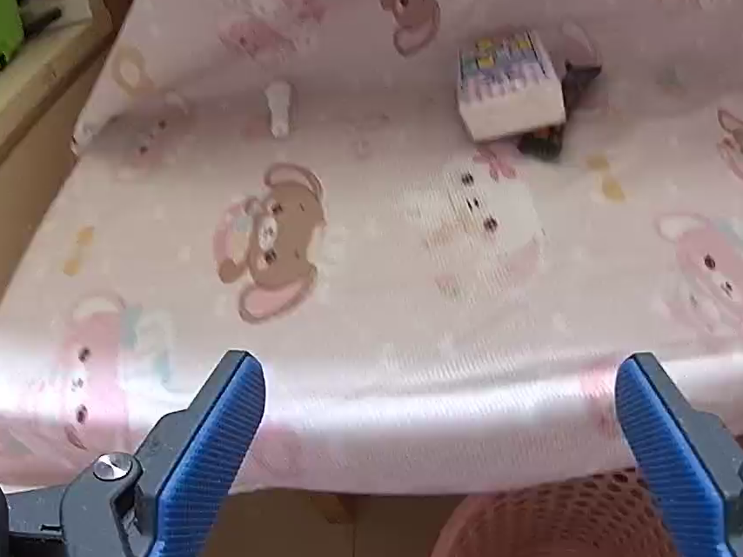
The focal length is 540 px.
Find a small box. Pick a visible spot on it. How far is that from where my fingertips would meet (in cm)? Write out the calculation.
Where the fingertips would meet: at (436, 354), depth ≈ 13.1 cm
Small box: at (510, 87), depth ≈ 25.8 cm
Ahead = object depth − fingertip depth = 25.8 − 13.1 = 12.7 cm
Right of the fingertips ≈ 3.6 cm
Down from the fingertips ≈ -9.8 cm
Total distance = √(ahead² + right² + down²) = √(12.7² + 3.6² + (-9.8)²) = 16.4 cm
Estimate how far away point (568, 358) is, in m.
0.18
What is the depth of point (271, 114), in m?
0.31
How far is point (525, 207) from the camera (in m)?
0.24
